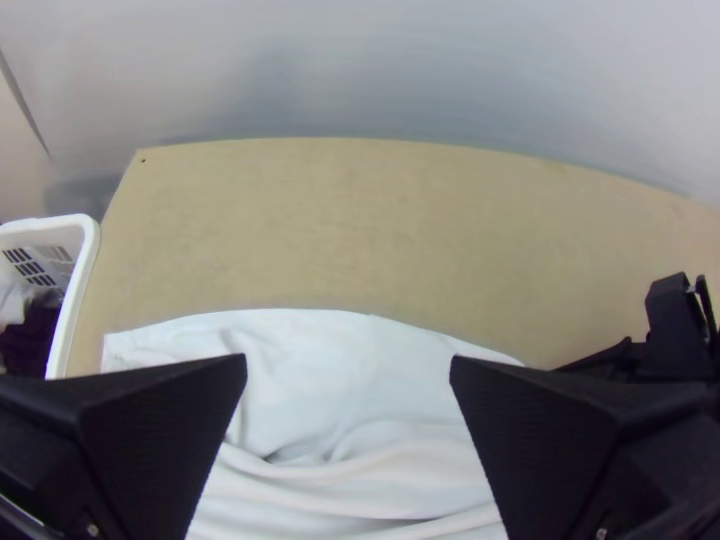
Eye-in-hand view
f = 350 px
**Which is the more faraway one, the surface at (x=511, y=58) or the surface at (x=592, y=288)?**
the surface at (x=511, y=58)

**How far away from the viewer does the surface at (x=89, y=177) sit?**
572 mm

**I need to know: is the surface at (x=174, y=305) over 700 mm from the camera?**
no

**Find the difference in distance from the camera, the surface at (x=592, y=289) versus the surface at (x=216, y=408).**
246 mm

**What's the range from the camera to the surface at (x=218, y=440)?**
81 mm

